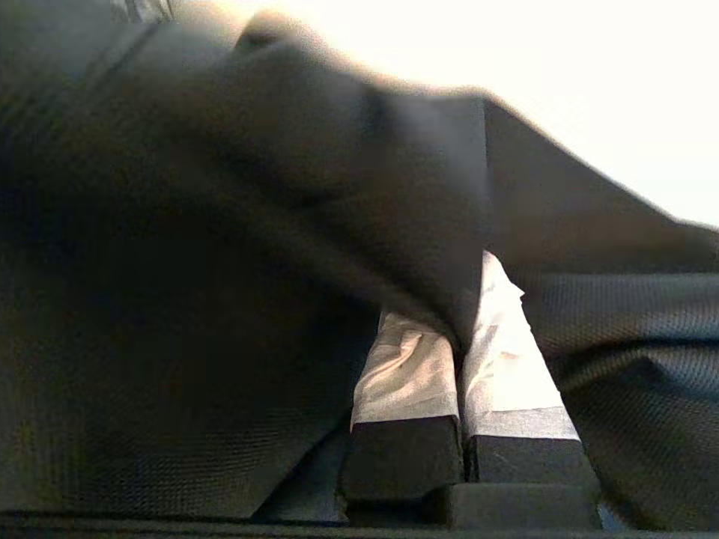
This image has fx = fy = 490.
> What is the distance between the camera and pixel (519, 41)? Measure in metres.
0.341
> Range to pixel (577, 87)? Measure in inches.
14.4
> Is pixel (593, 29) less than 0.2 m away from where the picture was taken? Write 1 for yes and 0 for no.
0
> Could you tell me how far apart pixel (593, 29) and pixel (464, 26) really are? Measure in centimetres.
9.2
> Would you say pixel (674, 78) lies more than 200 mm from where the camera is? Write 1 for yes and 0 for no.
1
